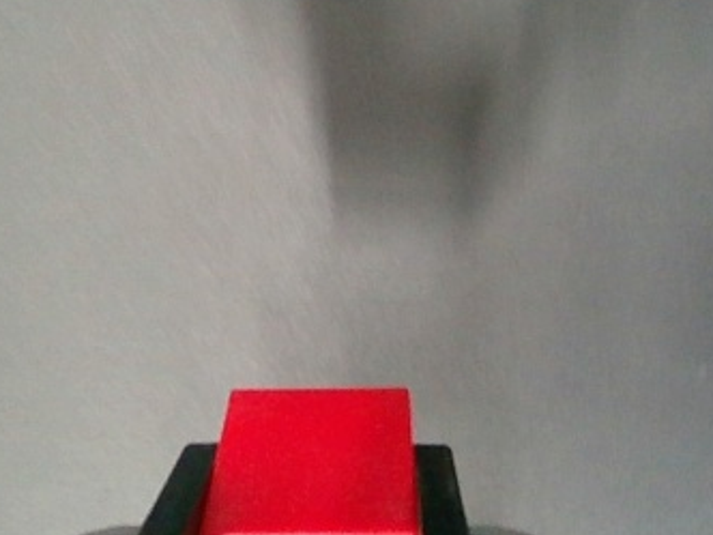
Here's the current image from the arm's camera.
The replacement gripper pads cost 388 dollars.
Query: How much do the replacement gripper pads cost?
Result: The replacement gripper pads cost 388 dollars.
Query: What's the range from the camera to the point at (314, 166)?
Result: around 0.199 m
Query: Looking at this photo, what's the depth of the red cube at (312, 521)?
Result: around 0.134 m
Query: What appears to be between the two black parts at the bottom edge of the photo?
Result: A red block-shaped object is between them.
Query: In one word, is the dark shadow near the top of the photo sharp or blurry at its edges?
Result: Blurry
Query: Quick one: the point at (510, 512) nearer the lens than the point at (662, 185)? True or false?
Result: false
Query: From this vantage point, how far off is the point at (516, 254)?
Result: around 0.214 m
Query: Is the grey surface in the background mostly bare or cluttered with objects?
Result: The grey surface is mostly bare.
